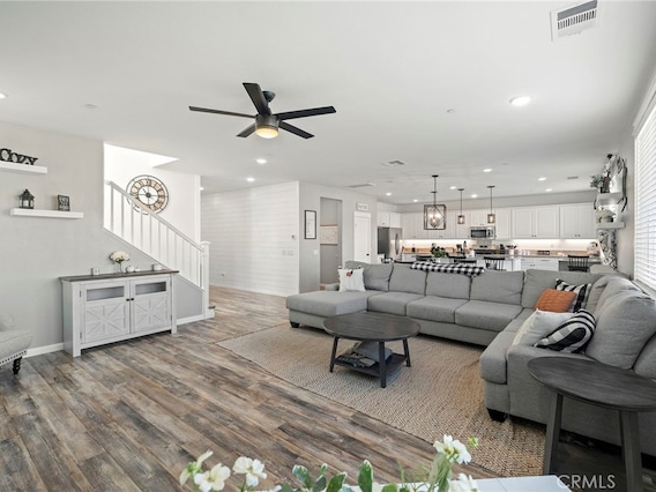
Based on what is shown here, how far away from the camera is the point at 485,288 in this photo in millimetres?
4699

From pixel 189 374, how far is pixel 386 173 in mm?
5069

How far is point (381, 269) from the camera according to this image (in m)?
5.81

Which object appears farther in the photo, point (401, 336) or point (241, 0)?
point (401, 336)

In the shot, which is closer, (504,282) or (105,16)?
(105,16)

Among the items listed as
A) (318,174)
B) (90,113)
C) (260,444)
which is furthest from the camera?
(318,174)

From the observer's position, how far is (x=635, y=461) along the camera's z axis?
5.24 ft

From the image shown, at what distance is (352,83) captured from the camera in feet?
9.49

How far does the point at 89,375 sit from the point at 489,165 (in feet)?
21.4

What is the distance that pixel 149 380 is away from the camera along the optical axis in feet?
10.7

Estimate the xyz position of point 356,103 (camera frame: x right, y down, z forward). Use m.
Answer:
(0.28, -1.41, 3.31)

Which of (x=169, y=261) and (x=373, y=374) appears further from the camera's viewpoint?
(x=169, y=261)

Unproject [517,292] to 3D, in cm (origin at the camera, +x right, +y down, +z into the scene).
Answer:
(257, 63, 446)

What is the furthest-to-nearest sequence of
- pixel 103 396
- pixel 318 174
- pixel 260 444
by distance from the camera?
pixel 318 174
pixel 103 396
pixel 260 444

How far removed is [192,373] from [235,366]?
419 millimetres

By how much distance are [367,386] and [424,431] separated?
793 mm

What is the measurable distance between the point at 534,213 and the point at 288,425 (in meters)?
9.73

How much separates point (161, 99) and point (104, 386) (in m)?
2.75

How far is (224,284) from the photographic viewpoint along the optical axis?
9.35 m

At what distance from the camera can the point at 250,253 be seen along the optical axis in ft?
28.5

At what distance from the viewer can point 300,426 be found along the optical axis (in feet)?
8.04

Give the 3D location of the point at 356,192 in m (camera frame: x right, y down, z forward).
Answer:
(0.79, -1.48, 9.24)

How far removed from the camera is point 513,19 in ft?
6.61
